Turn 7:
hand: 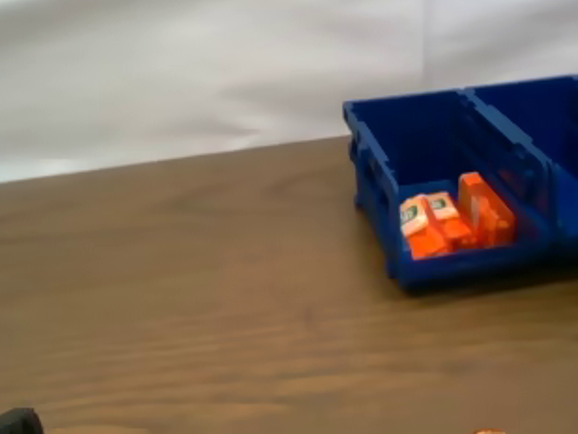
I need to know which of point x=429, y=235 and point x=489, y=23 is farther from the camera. Point x=489, y=23
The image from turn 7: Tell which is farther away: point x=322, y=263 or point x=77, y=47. Point x=77, y=47
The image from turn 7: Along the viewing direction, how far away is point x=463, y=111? Roughly 46.4 cm
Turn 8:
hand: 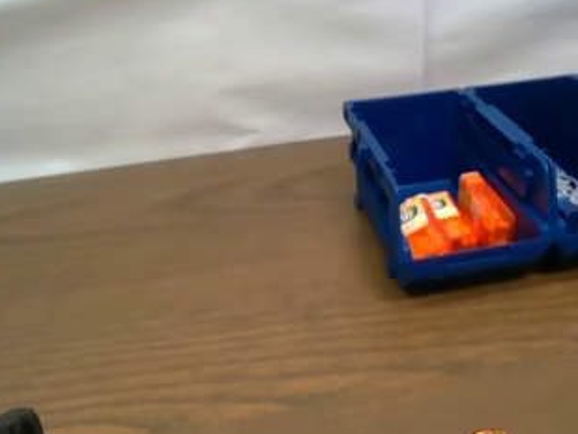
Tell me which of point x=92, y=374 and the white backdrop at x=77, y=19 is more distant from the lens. The white backdrop at x=77, y=19
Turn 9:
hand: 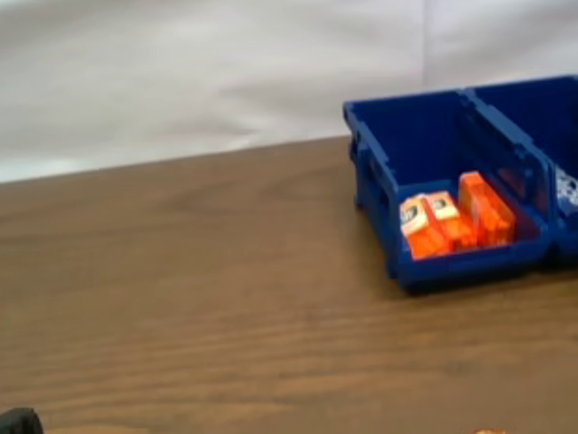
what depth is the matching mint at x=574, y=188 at Roughly 43.2 cm
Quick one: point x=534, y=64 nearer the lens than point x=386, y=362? No
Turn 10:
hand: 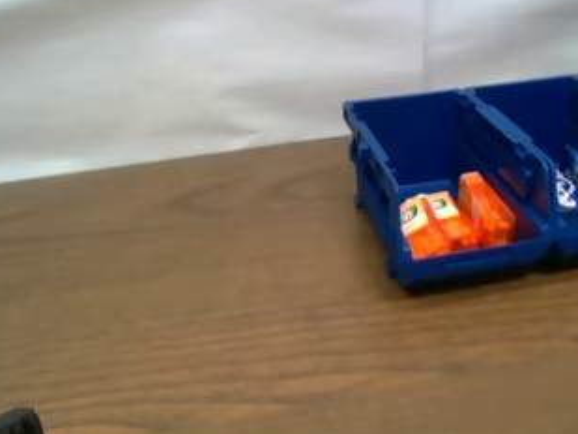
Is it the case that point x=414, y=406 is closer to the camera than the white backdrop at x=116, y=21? Yes
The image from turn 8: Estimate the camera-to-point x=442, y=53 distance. Roughly 58.5 cm
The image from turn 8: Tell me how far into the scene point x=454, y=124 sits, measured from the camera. Roughly 48.4 cm
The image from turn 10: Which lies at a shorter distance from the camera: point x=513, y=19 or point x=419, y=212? Point x=419, y=212
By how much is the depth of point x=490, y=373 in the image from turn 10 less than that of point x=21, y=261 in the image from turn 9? 15.4 cm
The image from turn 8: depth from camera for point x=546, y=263 Roughly 39.3 cm
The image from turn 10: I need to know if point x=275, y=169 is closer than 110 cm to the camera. Yes
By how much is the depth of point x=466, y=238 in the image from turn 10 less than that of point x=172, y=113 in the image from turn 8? 19.7 cm
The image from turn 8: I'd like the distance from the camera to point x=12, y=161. Roughly 60.2 cm
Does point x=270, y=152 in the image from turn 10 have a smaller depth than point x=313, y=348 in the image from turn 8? No
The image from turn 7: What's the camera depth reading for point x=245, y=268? Roughly 44.2 cm
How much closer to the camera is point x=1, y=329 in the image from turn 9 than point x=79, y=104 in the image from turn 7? 17.0 cm
